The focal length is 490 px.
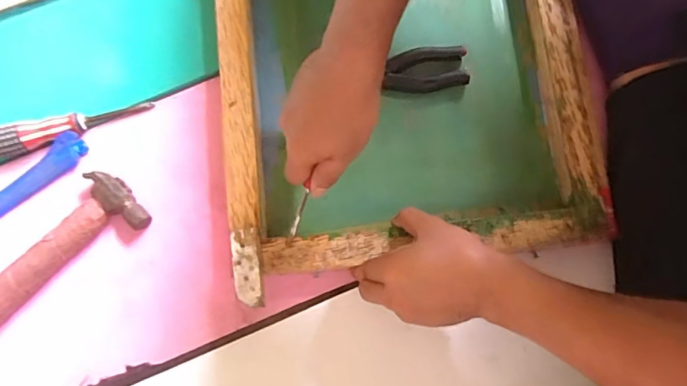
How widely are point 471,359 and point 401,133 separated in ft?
0.807

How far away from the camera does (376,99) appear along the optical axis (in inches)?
15.59

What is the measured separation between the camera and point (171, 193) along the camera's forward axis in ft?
1.760

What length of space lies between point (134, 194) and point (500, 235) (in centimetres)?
38.4

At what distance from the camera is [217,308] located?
1.662ft

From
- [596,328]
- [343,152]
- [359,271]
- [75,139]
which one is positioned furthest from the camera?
[75,139]

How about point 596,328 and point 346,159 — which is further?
point 346,159

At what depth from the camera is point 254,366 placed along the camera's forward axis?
50.9 centimetres

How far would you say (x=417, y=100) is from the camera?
0.544 m

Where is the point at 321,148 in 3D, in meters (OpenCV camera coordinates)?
(-0.019, -0.038, 0.423)

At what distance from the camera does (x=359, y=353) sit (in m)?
0.494

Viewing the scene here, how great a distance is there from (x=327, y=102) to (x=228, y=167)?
0.495ft

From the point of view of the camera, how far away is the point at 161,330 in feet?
1.651

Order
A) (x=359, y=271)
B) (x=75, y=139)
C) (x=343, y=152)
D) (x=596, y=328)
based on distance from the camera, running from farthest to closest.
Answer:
(x=75, y=139), (x=359, y=271), (x=343, y=152), (x=596, y=328)

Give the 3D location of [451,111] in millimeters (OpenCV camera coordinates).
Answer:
(119, -89, 544)

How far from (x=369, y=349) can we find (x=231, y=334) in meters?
0.141

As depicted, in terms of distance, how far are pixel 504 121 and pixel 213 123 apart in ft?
1.043

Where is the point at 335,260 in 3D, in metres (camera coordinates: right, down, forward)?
(-0.007, 0.065, 0.476)

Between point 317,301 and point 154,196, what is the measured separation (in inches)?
8.26

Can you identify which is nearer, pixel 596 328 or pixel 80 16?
pixel 596 328

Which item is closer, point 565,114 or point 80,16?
point 565,114

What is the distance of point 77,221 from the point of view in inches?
19.93

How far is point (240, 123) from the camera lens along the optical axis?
1.687 ft
